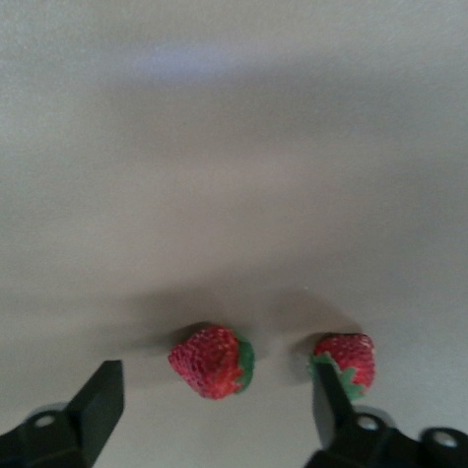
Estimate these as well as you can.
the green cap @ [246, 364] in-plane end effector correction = right: 1.1 centimetres, up: 0.2 centimetres
